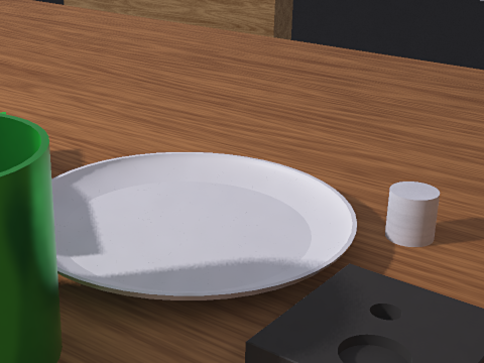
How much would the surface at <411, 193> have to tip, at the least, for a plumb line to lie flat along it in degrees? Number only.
90
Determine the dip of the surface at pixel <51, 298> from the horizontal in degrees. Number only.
90
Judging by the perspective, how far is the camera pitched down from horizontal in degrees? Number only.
22
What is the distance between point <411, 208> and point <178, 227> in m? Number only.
0.12
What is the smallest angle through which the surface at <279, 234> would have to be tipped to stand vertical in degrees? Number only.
90
